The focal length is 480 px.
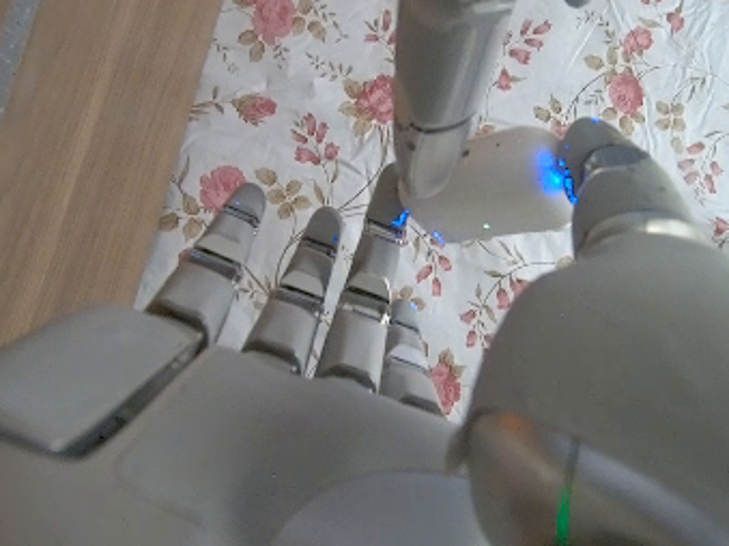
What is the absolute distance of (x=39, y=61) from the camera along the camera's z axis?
318mm

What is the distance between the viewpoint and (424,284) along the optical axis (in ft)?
1.922

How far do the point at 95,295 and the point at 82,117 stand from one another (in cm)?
16.0

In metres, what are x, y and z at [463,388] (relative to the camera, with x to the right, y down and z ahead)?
(0.123, 0.130, 0.581)

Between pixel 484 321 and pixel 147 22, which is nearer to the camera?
pixel 147 22

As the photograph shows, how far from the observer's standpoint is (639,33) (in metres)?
0.599

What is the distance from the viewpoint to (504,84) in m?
0.592

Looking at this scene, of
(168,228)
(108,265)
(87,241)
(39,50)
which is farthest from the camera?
(168,228)

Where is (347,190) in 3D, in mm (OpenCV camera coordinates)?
(-19, -93, 578)

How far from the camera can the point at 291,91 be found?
0.573 m

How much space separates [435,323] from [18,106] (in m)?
0.438

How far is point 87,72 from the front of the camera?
368 millimetres

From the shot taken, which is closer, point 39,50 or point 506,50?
point 39,50

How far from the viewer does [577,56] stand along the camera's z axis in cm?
59.6

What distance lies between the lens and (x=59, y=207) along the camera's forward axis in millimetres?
376

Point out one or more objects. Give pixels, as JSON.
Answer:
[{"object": "small white case", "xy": [487, 183]}]

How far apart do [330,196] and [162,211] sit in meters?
0.192

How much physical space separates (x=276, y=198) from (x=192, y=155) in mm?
106
